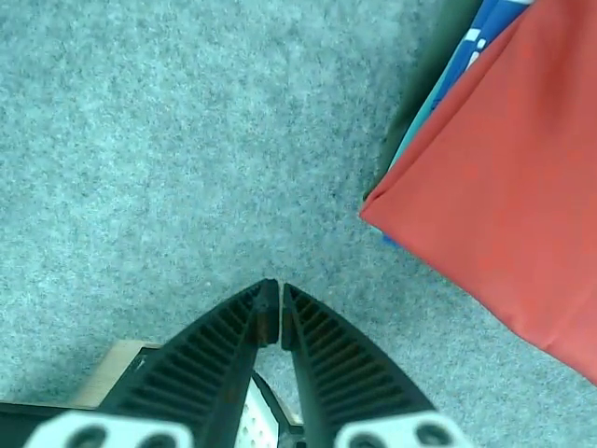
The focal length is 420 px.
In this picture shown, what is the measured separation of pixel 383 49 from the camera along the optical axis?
0.673ft

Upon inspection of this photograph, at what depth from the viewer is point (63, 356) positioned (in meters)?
0.26

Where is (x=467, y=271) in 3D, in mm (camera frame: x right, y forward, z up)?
(68, 179, -20)

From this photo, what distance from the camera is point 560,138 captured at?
0.16 metres

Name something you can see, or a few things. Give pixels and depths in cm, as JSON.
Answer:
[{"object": "folded red shirt", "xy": [504, 177], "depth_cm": 16.6}, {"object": "blue garment", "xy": [478, 37], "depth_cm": 17.4}]

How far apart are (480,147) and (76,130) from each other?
0.626 ft

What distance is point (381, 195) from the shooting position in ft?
0.57

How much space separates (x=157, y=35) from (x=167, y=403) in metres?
0.18

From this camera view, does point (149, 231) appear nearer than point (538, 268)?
No

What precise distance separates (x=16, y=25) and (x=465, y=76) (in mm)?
204

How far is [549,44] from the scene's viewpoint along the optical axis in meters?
0.15

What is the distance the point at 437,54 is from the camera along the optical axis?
0.21m

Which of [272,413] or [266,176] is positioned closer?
[266,176]

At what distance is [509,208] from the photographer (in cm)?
16.9

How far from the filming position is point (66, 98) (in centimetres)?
20.7

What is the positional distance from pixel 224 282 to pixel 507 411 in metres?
0.21

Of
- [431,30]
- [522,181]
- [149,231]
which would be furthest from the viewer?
[149,231]

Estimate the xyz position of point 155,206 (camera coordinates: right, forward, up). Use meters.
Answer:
(-0.082, 0.227, 0.010)
